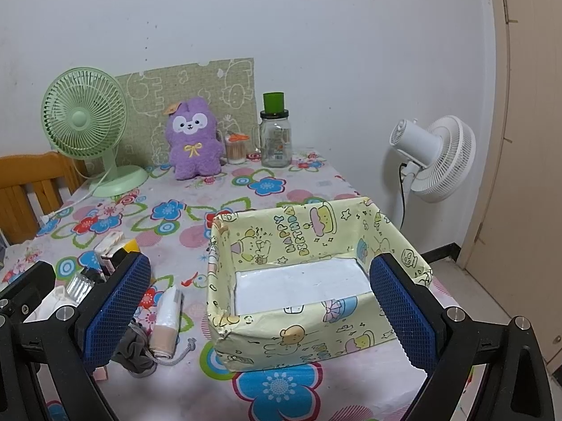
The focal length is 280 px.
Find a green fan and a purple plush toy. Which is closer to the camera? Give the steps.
Green fan: pixel (84, 109), depth ≈ 48.8 cm
Purple plush toy: pixel (195, 149), depth ≈ 66.2 cm
Comparison: 48.8 < 66.2
Answer: green fan
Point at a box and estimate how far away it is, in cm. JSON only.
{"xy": [349, 229], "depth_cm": 33.8}
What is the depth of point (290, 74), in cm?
75.3
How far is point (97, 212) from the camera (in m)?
0.54
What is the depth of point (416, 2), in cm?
69.1
